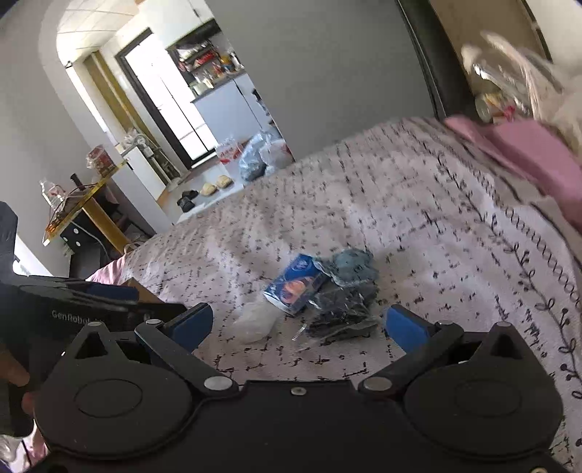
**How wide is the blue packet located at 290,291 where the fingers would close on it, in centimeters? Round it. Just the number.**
6

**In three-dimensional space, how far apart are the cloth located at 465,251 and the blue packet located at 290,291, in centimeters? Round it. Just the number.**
19

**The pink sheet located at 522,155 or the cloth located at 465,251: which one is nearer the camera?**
cloth

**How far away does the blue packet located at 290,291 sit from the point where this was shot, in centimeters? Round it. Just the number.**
30

